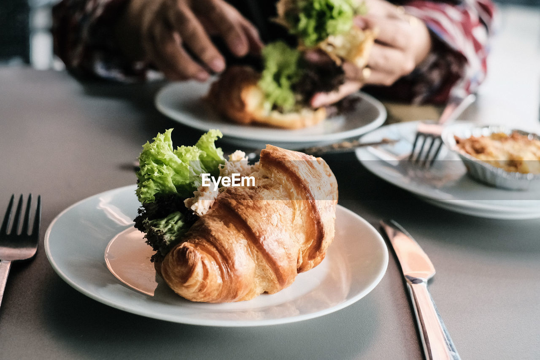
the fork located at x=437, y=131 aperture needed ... 2.8 centimetres
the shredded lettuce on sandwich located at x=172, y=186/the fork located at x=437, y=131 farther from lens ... the fork
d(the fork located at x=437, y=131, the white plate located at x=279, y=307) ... 36.3 centimetres
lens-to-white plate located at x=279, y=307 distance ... 42.8 centimetres
